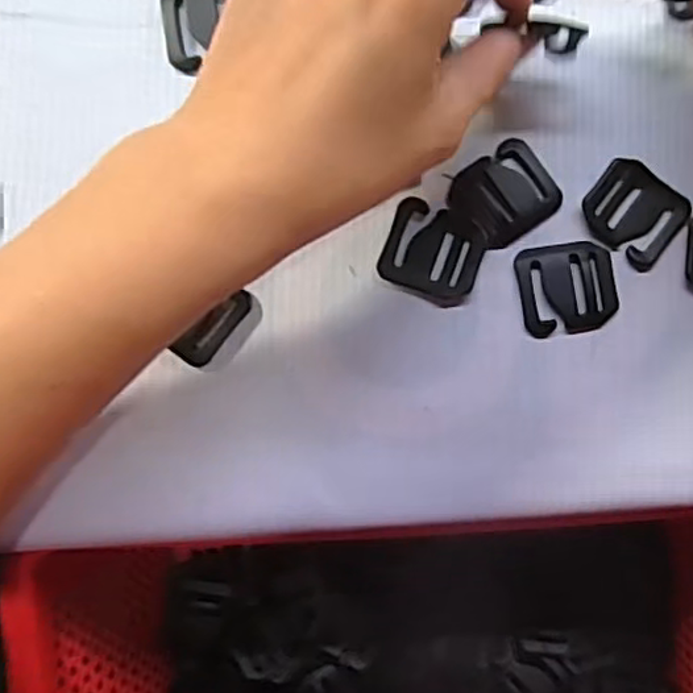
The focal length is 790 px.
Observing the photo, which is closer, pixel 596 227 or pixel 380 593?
pixel 596 227

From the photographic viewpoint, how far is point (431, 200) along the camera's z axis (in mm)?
280

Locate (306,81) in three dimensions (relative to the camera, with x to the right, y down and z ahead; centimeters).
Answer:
(-0.9, -6.7, 20.0)

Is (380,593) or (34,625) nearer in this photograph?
(34,625)

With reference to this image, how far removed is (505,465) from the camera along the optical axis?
27.6 centimetres

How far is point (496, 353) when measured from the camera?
27.8 centimetres

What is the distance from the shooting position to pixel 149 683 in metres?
0.395

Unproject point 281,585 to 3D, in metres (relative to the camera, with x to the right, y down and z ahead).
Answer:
(-0.028, 0.113, 0.393)

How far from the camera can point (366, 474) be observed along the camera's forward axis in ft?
0.914

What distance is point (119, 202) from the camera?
207 mm

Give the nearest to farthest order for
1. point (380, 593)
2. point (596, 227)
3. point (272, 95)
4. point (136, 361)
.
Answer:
point (272, 95) → point (136, 361) → point (596, 227) → point (380, 593)

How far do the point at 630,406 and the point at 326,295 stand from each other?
0.115 m

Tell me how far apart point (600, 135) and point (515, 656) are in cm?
25.2

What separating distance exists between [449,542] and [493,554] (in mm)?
22

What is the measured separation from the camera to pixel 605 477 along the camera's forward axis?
0.882 ft

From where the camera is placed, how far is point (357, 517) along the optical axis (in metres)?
0.279

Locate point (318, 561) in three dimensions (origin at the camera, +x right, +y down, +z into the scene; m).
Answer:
(-0.010, 0.102, 0.391)

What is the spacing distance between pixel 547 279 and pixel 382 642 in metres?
0.211

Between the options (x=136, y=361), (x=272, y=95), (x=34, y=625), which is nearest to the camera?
(x=272, y=95)

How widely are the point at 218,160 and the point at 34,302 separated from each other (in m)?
0.054

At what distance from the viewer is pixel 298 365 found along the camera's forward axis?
0.283 metres

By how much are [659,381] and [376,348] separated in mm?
102

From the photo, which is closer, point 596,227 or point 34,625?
point 596,227
